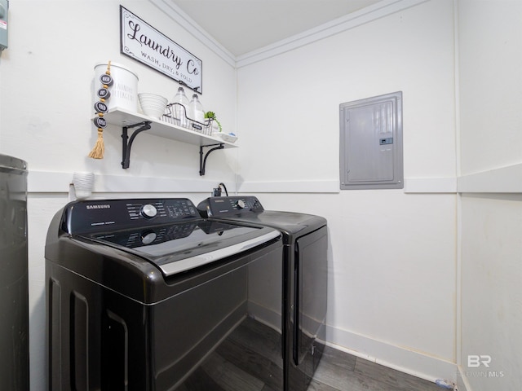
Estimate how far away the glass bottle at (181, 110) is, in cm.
139.2
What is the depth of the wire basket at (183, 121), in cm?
136.8
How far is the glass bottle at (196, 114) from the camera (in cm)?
148.9
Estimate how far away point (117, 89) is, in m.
1.065
